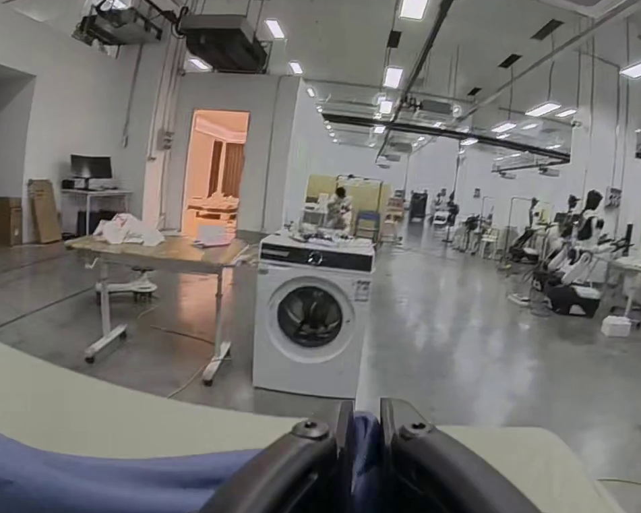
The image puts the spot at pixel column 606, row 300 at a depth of 4.8 metres.
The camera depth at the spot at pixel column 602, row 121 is 5.3 metres.
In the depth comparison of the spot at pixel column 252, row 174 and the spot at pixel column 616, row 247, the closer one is the spot at pixel column 616, row 247.
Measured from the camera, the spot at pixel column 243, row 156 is 6.8 metres away.
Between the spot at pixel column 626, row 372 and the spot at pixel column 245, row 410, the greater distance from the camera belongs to the spot at pixel column 626, row 372.
